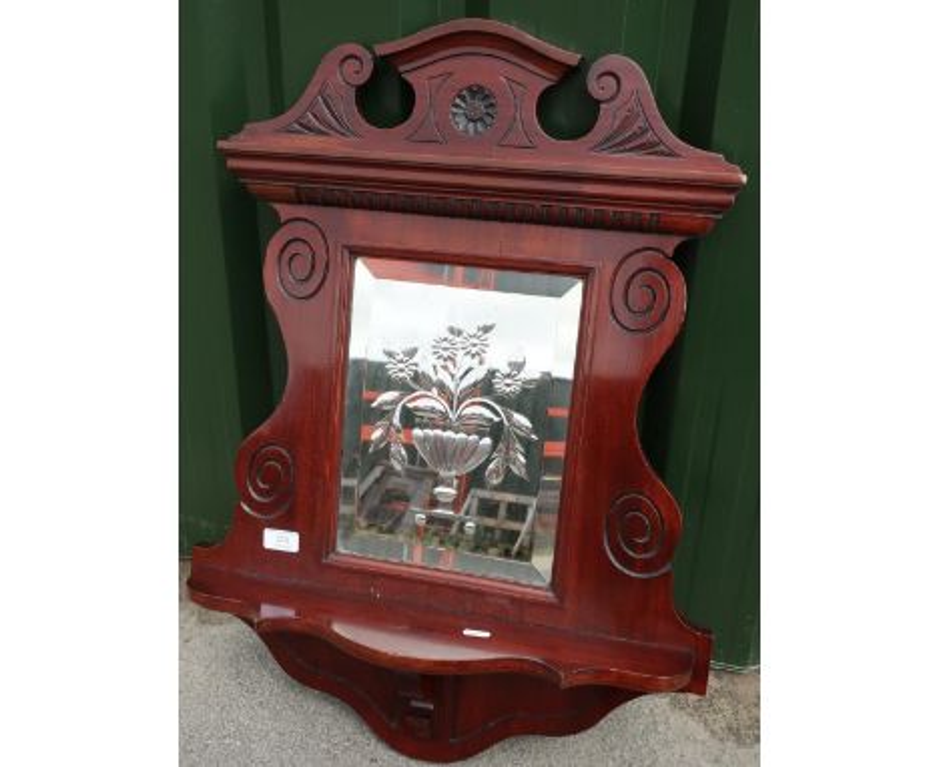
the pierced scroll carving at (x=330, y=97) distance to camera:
975 millimetres
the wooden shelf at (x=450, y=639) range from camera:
983 millimetres
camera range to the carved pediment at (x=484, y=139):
939 millimetres
